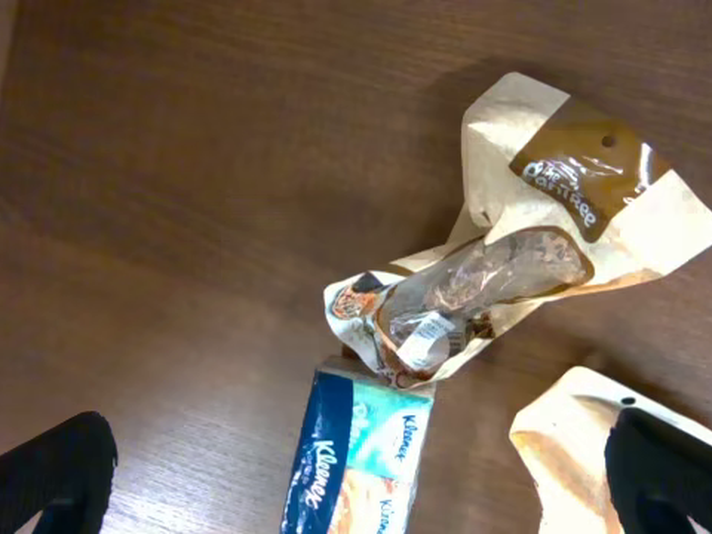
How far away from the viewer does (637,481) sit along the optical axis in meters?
0.083

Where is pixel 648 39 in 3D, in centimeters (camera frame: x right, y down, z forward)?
(18.6, -14.5, 29.6)

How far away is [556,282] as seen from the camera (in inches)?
11.11

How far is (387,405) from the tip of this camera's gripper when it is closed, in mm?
192

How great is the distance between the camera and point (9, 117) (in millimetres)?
405

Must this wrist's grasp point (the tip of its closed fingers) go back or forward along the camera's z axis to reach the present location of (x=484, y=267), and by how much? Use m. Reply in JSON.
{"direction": "forward", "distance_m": 0.177}

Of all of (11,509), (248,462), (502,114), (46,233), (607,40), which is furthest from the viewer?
(46,233)

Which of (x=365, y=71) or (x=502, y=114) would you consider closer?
(x=502, y=114)

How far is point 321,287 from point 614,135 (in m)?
0.209

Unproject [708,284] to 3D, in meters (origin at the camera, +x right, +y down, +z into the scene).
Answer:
(0.221, 0.011, 0.291)

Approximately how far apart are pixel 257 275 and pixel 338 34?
182mm

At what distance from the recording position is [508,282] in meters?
0.277

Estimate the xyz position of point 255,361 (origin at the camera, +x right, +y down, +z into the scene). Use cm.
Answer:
(-7.4, 7.0, 36.0)

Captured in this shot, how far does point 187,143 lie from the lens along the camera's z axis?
36.9 centimetres

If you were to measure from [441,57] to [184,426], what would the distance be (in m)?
0.330

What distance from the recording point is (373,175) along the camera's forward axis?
338 mm

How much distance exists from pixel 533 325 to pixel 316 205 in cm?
17.1

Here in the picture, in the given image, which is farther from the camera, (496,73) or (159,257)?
(159,257)

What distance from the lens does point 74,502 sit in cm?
8.4

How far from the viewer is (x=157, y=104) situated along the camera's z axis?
0.374m

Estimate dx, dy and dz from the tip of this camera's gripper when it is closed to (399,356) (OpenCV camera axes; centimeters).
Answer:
(2.4, 2.0, 19.4)

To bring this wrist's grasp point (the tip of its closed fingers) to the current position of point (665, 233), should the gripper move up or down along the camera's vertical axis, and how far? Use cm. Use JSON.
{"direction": "up", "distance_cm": 5.3}

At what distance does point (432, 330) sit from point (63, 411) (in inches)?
12.46

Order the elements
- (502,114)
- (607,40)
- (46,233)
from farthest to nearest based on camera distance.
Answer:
1. (46,233)
2. (607,40)
3. (502,114)

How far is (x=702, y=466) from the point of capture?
0.221 ft

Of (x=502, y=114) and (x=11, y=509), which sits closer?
(x=11, y=509)

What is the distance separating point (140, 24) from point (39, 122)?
117 mm
